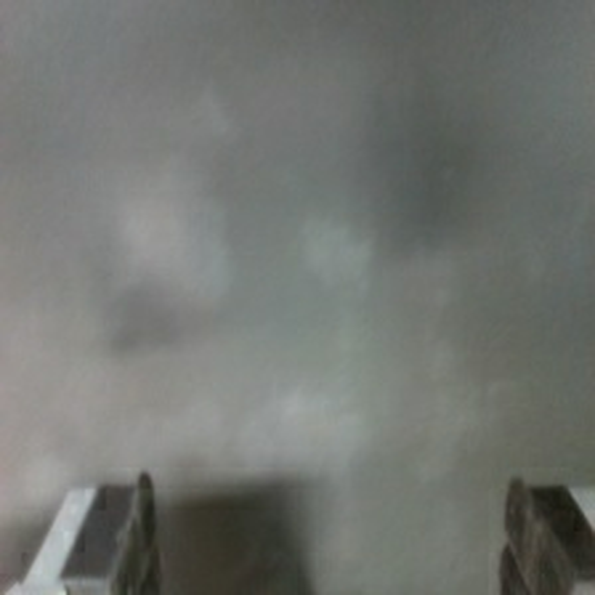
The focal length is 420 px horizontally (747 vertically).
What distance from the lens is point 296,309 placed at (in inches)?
3.94

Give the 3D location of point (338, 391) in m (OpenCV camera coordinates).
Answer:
(0.010, 0.014, 0.109)

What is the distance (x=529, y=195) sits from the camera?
103 millimetres

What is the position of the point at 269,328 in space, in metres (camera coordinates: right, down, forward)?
(-0.008, 0.005, 0.100)

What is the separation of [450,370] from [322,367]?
0.115 ft

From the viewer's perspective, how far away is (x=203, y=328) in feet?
0.320

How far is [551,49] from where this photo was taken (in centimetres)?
9.4

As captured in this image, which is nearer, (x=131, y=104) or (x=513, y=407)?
(x=131, y=104)

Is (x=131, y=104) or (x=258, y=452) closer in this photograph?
(x=131, y=104)

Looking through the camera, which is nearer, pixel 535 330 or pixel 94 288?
pixel 94 288

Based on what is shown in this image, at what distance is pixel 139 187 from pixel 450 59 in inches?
2.67

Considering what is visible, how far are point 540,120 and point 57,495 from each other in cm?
12.6

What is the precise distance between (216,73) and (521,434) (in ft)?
0.335

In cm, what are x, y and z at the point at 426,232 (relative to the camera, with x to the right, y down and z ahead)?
(3.0, -0.8, 10.1)

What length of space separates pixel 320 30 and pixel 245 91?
17 millimetres

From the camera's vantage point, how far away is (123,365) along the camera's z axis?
0.097 m

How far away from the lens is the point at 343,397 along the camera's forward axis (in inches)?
4.30

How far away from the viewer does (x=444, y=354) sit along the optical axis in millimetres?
111

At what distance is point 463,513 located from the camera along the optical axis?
5.02 inches

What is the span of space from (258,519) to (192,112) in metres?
0.064

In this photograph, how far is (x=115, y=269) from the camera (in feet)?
0.297
